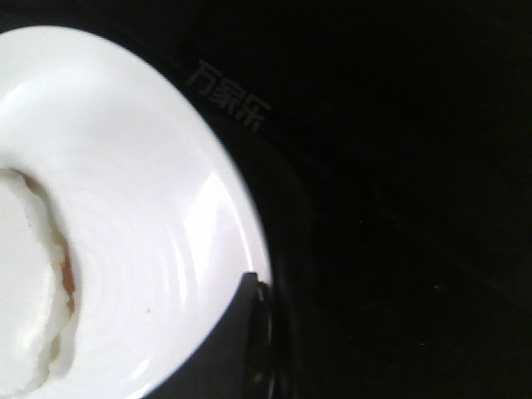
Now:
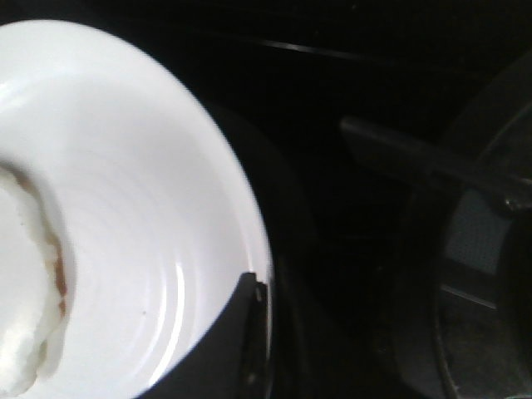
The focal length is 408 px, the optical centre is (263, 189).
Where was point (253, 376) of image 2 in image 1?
on the gripper
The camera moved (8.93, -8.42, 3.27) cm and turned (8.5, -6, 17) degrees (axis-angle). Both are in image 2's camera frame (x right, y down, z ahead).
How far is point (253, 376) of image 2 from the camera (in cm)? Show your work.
In image 1: it moves with the camera, so can't triangulate
Estimated depth ≈ 7.5 cm
